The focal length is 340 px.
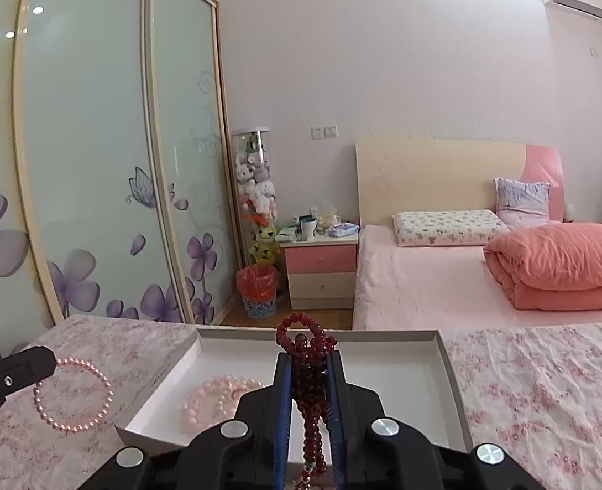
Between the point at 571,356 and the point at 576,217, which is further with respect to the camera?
the point at 576,217

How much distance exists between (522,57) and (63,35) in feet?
8.755

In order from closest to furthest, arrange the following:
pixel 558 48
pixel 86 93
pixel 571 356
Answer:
pixel 571 356
pixel 86 93
pixel 558 48

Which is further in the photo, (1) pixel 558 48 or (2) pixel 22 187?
(1) pixel 558 48

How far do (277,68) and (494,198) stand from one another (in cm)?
172.3

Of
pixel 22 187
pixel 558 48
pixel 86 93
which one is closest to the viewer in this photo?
pixel 22 187

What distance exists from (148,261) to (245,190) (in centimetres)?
90.9

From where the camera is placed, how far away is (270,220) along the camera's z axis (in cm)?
227.6

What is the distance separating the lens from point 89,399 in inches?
13.81

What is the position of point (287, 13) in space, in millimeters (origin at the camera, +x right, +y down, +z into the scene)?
(-104, -1665, 2039)

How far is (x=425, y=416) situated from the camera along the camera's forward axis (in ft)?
0.963

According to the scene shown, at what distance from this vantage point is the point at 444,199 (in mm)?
2098

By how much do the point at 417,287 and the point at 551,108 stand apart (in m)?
1.856

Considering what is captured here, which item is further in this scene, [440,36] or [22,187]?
[440,36]

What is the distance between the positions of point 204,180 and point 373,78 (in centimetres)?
129.5

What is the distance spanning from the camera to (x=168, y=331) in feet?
1.735

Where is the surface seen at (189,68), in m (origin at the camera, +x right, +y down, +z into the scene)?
(-0.681, -1.098, 1.827)

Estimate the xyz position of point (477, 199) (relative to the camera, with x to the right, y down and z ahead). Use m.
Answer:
(1.170, -0.327, 2.045)

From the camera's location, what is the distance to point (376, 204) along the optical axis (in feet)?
7.217

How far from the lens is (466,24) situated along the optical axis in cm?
181.7

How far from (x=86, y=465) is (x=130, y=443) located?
0.210ft

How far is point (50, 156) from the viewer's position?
0.920 m

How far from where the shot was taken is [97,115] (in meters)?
1.142
